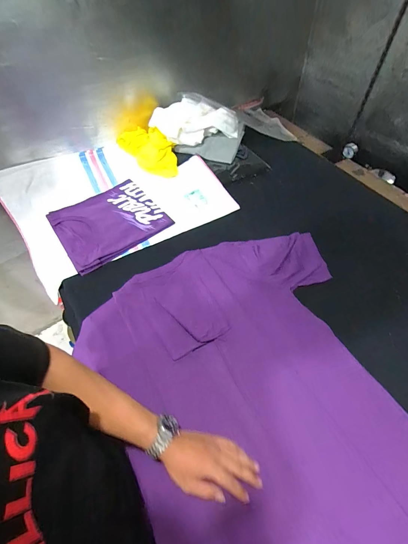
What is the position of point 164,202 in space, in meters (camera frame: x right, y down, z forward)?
(-0.131, -0.231, 0.884)

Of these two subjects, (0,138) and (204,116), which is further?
(204,116)

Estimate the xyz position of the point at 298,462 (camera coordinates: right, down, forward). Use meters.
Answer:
(0.182, 0.364, 0.507)

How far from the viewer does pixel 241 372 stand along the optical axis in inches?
23.86

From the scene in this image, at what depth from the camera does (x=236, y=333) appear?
63.9cm

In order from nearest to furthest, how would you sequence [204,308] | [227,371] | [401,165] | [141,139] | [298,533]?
[298,533] < [227,371] < [204,308] < [141,139] < [401,165]

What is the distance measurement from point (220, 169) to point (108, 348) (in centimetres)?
72.1

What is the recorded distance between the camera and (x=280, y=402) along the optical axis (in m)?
0.569

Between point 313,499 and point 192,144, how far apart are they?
1.029 metres

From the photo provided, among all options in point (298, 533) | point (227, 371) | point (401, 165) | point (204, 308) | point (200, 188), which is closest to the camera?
point (298, 533)

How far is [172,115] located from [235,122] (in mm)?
234

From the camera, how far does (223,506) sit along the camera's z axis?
0.479 metres

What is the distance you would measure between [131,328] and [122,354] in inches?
2.53

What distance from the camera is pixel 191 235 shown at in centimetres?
84.6

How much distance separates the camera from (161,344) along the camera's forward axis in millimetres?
641

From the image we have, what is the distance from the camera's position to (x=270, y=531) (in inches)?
17.81

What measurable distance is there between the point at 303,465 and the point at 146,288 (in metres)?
0.522

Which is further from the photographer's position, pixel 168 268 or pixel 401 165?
pixel 401 165

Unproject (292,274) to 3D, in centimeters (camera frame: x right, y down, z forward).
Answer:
(24.1, 0.7, 72.5)

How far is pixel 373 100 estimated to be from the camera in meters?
1.041

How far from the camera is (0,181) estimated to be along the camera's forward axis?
885mm

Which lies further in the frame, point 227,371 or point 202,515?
point 227,371

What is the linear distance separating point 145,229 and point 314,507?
0.760 meters
